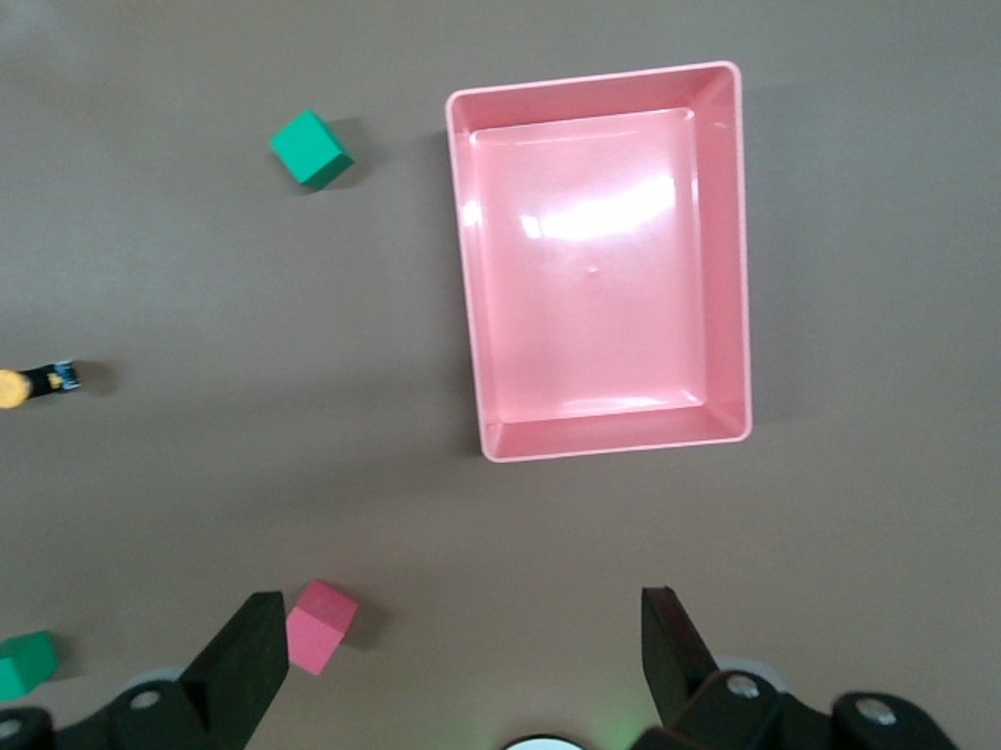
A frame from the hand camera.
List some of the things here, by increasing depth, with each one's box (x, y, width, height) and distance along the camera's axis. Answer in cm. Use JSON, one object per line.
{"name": "green cube", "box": [271, 111, 82, 80], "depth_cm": 55.4}
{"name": "small toy figure", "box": [0, 361, 81, 48], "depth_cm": 58.1}
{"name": "pink plastic tray", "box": [446, 62, 305, 399], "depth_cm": 60.0}
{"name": "pink cube", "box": [286, 581, 72, 94], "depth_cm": 63.2}

